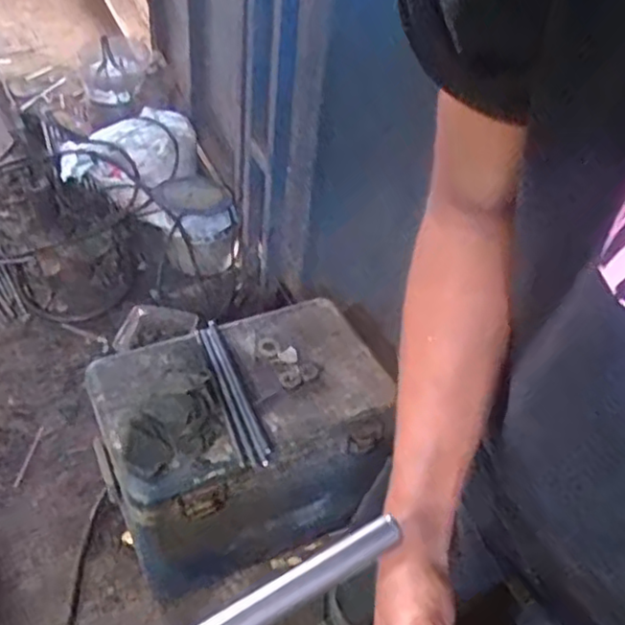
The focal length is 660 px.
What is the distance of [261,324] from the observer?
1277 mm

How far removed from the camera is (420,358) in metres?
0.433

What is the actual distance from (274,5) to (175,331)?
86.5 centimetres

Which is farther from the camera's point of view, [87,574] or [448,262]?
[87,574]

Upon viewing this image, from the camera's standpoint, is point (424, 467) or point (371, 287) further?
point (371, 287)

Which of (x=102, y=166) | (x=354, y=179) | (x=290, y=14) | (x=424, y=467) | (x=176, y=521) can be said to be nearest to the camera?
(x=424, y=467)

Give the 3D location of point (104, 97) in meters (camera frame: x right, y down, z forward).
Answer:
(-0.706, -0.732, 2.249)

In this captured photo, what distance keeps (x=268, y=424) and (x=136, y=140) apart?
1.254 metres

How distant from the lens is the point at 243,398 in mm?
1130

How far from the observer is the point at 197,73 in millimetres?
2186

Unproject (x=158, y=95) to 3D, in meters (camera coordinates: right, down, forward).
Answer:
(-0.508, -0.717, 2.185)

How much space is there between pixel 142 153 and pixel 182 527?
1.297m

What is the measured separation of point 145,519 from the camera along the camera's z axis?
3.299 ft

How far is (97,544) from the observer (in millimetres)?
1308

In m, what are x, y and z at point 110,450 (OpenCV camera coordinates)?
(-0.323, 0.220, 1.058)

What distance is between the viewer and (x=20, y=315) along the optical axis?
178.1cm

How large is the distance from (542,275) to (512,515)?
25.2cm

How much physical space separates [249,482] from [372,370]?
0.971 feet

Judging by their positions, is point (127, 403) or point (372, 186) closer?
point (127, 403)

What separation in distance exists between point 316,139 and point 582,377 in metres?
1.200

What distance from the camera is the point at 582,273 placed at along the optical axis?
32.1 cm

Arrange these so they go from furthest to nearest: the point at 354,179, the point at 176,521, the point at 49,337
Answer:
the point at 49,337 > the point at 354,179 > the point at 176,521

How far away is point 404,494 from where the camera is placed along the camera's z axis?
0.417 meters
